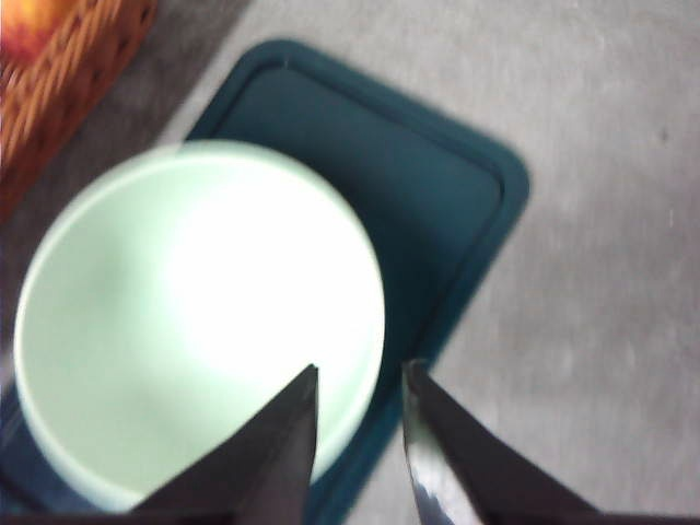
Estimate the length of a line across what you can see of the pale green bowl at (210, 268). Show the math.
True size ~ 12.7 cm
Edge pixels: (16, 350), (382, 290)
Size in the image = sqrt((382 - 16)**2 + (350 - 290)**2) = 371 px
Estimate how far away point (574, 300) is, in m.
0.23
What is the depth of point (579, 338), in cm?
22.5
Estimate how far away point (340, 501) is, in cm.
21.3
